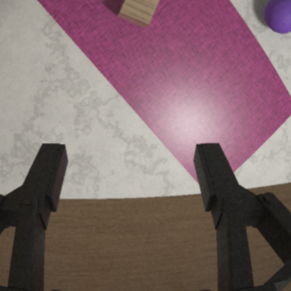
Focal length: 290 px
Q1. Give the along-axis distance from the fingertip plane to the ball.
A1. about 10.2 inches

Q2. What lateral offset do the fingertips have to make up to be aligned with the cube?
A2. 0.4 inches right

Q3. What's the camera's distance to the cube?
A3. about 13.0 inches

Q4. Would you need to slide right to line up with the ball?
A4. yes

